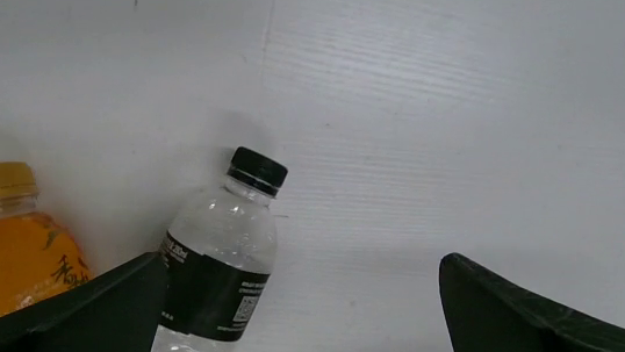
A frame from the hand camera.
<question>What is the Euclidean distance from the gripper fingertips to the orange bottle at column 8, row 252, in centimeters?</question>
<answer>16.4 cm in a straight line.</answer>
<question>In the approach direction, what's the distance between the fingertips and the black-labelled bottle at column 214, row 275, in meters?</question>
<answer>Approx. 0.043 m.</answer>
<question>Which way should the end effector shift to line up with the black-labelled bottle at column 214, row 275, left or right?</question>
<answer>Left.</answer>
